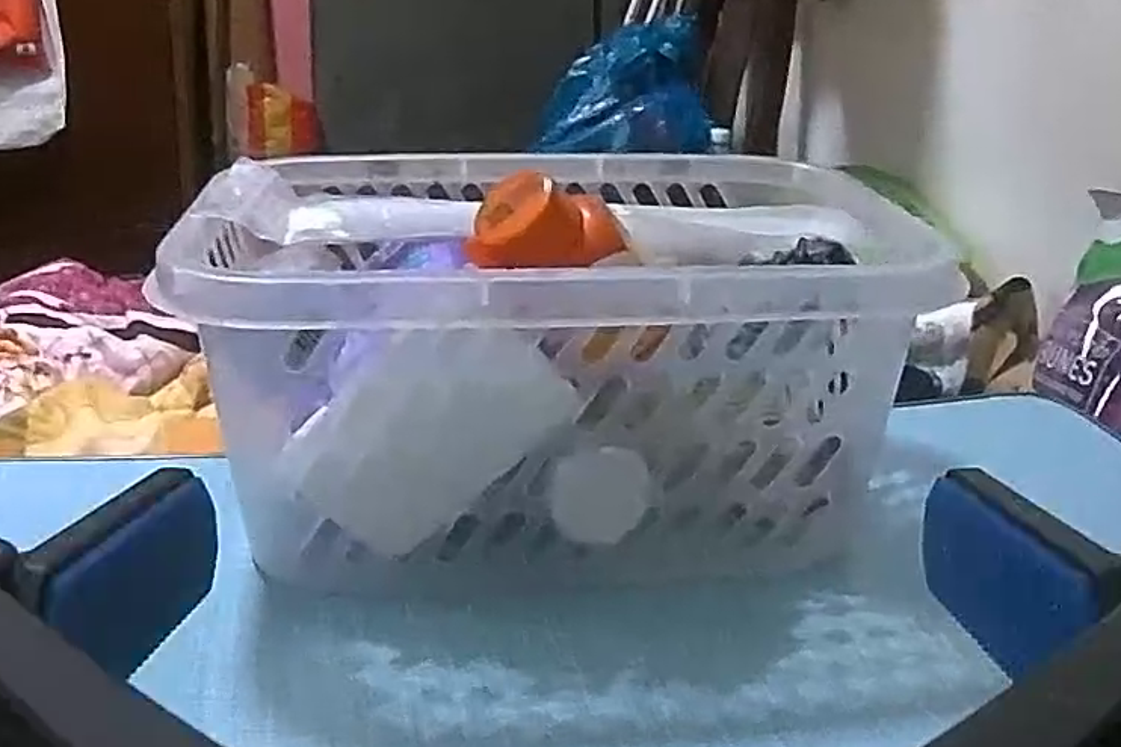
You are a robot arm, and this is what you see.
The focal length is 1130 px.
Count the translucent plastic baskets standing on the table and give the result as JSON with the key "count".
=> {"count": 1}
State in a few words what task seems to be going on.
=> Handling items in a plastic basket
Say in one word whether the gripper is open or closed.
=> Open
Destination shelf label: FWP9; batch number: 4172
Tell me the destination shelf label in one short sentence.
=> The destination shelf label is FWP9.
How wide does the hand have to open to take the white round lid at [602, 493]? No need to be exact.
=> 4 cm
